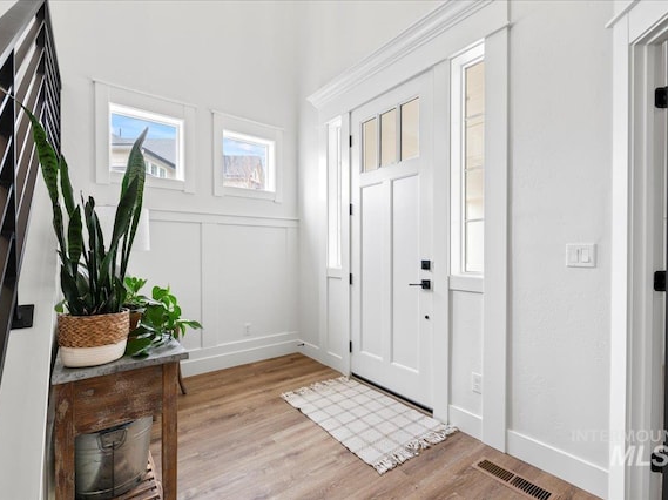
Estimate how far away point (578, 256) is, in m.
1.70
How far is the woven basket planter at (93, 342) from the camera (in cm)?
119.0
